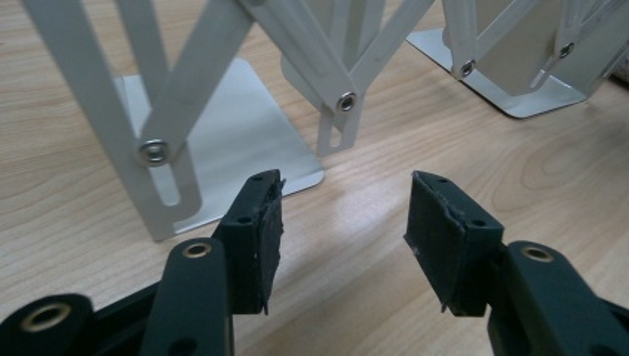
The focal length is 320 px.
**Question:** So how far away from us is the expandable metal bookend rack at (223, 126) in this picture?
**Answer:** 19.2 cm

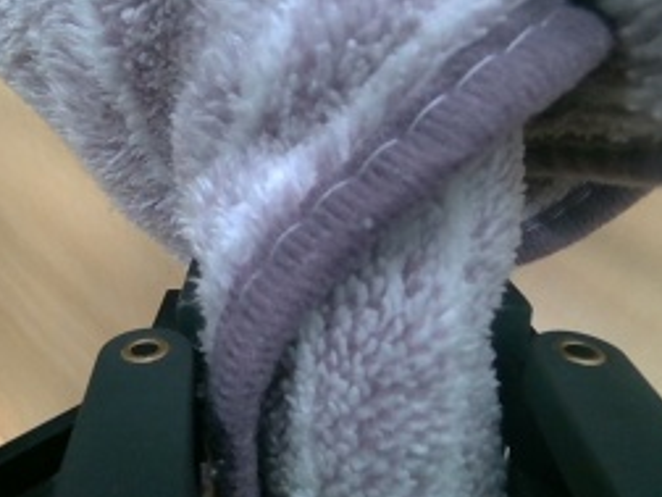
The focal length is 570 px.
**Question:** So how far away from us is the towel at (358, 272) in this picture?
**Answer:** 6.7 cm

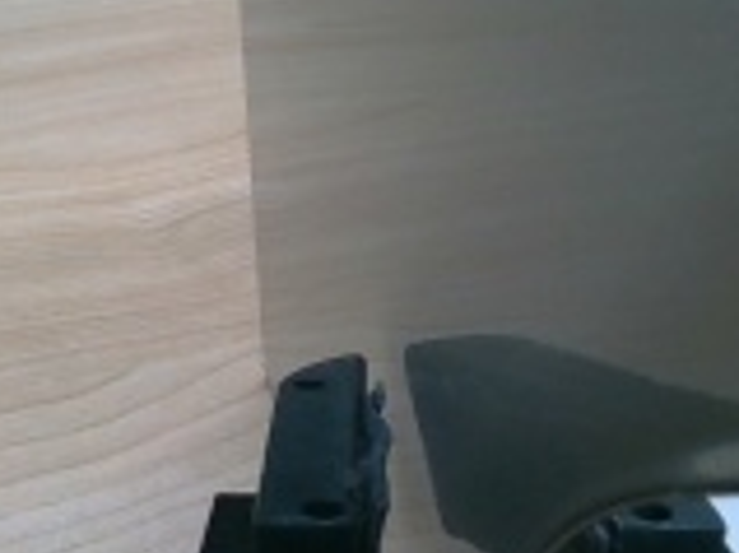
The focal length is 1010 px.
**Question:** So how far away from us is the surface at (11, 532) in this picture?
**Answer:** 17.1 cm

